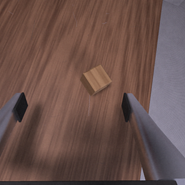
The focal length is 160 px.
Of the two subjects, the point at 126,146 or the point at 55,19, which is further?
the point at 55,19

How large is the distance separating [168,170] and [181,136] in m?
1.255

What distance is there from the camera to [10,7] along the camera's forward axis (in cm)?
20.2

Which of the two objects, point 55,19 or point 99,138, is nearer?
point 99,138

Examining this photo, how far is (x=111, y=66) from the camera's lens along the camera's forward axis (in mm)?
214

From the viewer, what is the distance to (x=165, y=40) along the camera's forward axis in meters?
1.342

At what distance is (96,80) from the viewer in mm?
176

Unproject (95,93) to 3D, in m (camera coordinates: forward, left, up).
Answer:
(0.198, -0.003, -0.002)

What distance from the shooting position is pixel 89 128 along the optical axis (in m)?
0.185

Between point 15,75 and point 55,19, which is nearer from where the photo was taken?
point 15,75

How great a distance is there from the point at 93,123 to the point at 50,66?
89mm

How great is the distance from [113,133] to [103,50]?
0.112 metres

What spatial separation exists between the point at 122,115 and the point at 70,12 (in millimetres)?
161

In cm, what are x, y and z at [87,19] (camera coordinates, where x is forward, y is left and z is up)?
(22.5, 0.6, 10.5)

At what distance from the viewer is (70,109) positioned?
185 millimetres

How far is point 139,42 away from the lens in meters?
0.235

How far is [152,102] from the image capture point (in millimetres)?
1157
